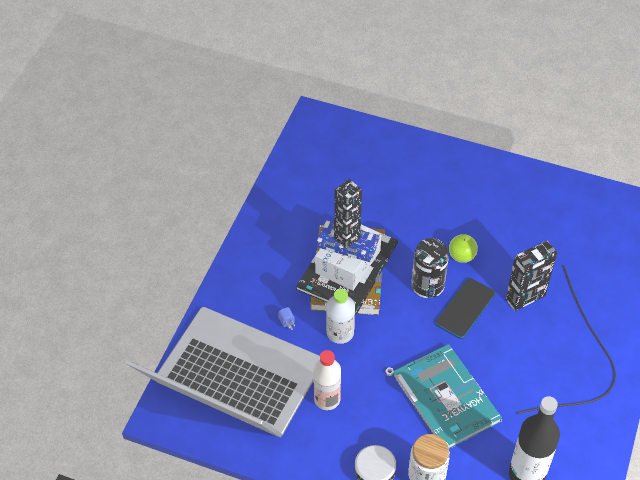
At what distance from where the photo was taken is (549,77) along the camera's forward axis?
432.0cm

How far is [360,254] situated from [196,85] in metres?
1.923

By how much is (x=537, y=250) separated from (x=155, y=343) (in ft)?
5.006

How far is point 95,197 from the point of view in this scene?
13.073 ft

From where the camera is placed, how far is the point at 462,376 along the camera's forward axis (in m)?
2.502

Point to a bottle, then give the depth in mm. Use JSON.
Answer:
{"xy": [327, 381], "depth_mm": 2376}

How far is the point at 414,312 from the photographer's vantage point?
2624 millimetres

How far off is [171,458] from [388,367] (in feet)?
3.629

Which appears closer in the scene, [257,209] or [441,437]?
[441,437]

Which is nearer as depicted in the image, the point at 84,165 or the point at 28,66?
the point at 84,165

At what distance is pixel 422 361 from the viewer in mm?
2525

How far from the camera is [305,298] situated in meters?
2.648

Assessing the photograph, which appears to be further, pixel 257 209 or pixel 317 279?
pixel 257 209

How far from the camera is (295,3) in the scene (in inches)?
180.06

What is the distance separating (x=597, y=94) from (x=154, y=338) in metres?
1.880

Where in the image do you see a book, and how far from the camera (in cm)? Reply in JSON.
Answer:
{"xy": [447, 396], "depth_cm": 247.2}

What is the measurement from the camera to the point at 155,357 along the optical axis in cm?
359.8

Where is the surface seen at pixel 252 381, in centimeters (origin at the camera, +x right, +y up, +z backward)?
(-14.7, -30.8, -250.3)

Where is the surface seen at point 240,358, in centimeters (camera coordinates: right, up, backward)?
(-17.6, -26.2, -253.9)
